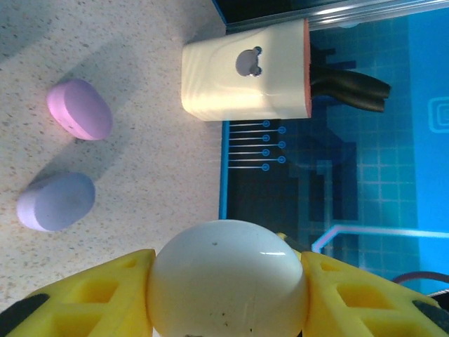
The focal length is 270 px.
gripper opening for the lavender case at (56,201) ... 42 mm
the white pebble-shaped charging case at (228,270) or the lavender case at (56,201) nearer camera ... the white pebble-shaped charging case
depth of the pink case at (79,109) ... 233 mm
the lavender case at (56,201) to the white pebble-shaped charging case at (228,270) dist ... 192 mm
